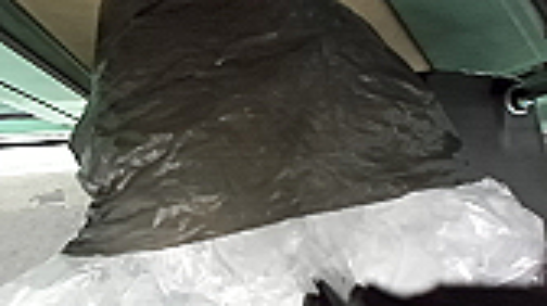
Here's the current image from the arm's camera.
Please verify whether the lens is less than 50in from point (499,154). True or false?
True

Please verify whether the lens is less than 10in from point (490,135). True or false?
False

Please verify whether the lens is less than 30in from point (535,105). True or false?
True

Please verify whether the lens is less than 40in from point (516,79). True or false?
True

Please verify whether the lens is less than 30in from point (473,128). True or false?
True

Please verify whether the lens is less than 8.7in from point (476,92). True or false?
False

